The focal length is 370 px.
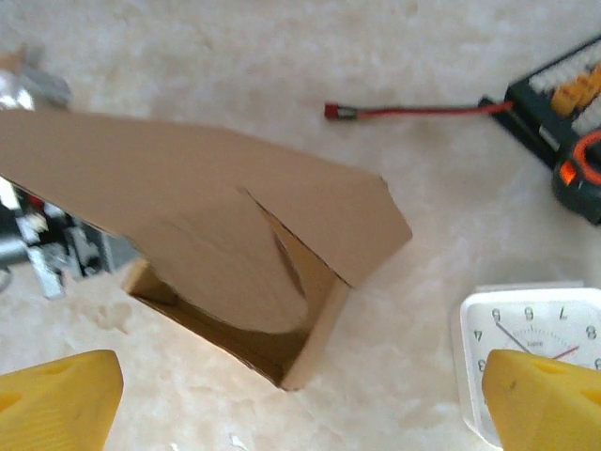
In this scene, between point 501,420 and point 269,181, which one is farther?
point 269,181

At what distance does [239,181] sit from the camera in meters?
0.136

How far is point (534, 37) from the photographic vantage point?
1.002 feet

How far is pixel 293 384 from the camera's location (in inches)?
9.83

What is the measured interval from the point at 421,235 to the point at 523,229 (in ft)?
0.231

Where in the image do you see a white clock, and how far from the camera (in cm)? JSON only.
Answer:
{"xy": [525, 338], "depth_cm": 21.2}

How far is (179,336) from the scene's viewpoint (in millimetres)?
314

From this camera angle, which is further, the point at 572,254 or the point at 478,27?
the point at 478,27

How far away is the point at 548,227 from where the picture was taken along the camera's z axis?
0.844 ft

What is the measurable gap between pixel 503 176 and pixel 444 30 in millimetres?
153

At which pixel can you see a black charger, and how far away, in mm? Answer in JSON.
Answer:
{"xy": [563, 113], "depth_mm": 261}

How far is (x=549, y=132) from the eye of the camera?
0.261 metres

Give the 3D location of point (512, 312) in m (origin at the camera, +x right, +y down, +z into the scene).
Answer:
(0.125, 0.049, 0.216)

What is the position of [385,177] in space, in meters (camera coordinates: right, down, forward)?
(0.070, -0.043, 0.305)

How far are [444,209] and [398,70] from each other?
0.460 ft

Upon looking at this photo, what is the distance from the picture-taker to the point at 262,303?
10.1 cm

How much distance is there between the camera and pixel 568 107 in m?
0.260

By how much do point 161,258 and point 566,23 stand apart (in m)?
0.374

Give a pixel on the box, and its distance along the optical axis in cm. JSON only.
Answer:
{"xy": [207, 197], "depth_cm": 11.3}

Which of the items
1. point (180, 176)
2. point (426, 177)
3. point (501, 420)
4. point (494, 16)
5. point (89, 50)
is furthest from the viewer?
point (89, 50)

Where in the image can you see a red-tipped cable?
(413, 111)
